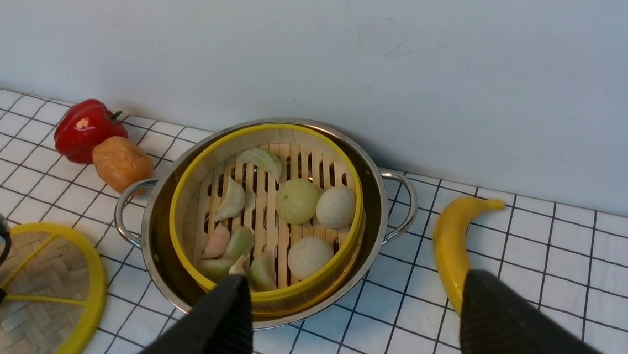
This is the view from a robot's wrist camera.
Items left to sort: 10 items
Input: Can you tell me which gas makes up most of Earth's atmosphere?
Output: Nitrogen makes up most of Earth's atmosphere.
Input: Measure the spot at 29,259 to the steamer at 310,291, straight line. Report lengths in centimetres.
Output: 36.5
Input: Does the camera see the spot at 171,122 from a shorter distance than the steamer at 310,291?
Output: No
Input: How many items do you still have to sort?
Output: I still have 10 items to sort.
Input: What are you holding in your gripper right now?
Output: Nothing.
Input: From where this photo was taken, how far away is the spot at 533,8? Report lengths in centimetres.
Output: 43.6
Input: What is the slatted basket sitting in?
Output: A metal pan with two handles.
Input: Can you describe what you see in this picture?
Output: A yellow-rimmed slatted basket holding several pale food items sits in a two-handled metal pan on a white tiled surface, with more food and a woven round lid nearby.
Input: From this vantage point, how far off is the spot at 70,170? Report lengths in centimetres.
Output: 72.8
